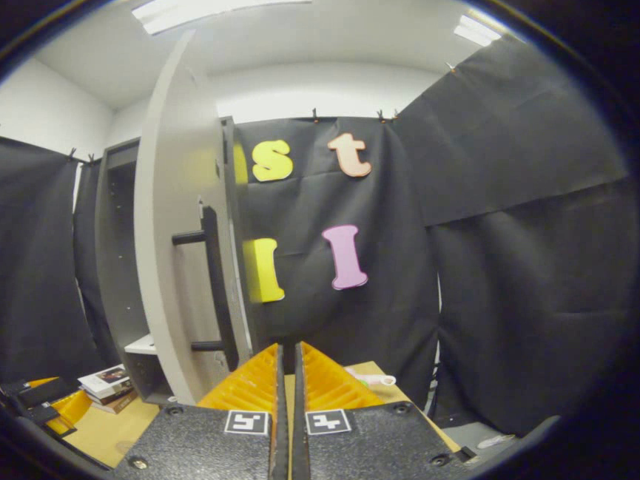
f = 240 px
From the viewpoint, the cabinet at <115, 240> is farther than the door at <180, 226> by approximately 24.8 cm.
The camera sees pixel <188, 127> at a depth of 19.1 cm.
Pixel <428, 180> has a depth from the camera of 86.4 cm.
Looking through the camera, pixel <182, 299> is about 14.1 cm away.
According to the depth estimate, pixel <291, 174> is 96.3 cm from the camera.
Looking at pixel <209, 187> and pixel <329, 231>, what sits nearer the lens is pixel <209, 187>.
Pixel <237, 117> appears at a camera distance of 95.8 cm.
